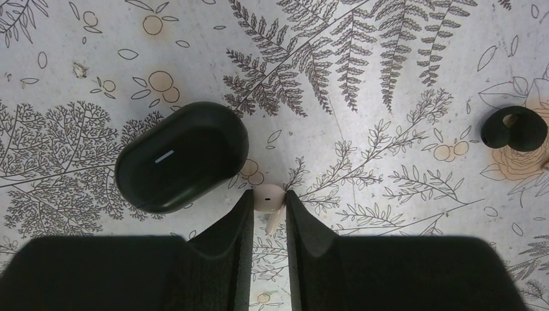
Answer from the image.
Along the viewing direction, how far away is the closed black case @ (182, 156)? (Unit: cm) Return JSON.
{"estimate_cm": 12.1}
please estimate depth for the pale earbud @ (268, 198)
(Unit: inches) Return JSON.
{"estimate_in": 5.8}
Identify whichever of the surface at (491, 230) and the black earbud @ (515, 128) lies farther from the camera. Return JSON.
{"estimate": "surface at (491, 230)"}
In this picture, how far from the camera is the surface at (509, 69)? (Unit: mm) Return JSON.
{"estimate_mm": 135}
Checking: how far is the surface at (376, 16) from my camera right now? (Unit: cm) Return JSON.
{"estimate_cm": 12.5}
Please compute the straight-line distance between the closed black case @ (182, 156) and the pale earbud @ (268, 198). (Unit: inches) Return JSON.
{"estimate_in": 2.0}
